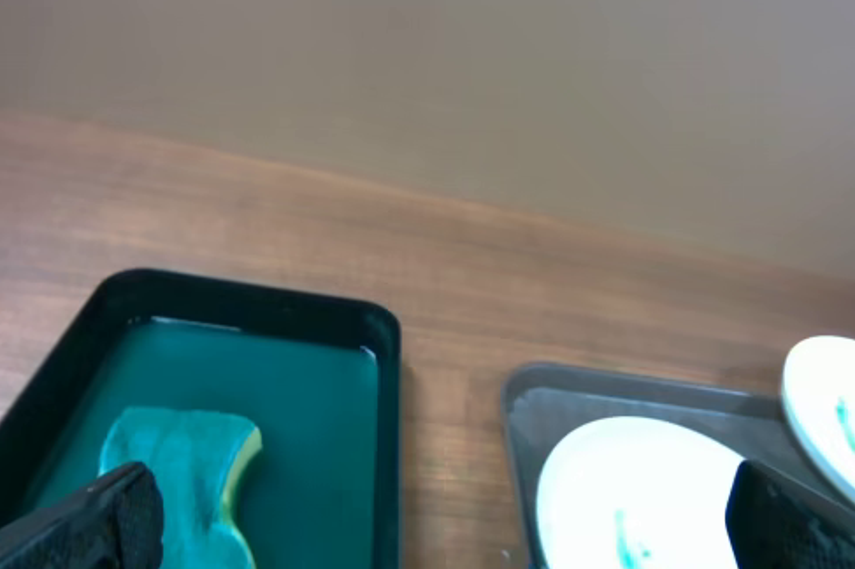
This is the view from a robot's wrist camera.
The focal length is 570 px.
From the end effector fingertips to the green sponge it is 220mm.
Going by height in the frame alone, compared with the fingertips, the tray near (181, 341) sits higher.
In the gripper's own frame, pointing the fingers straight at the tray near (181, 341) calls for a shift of 169mm to the left and 118mm down.
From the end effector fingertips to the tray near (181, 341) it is 319mm.
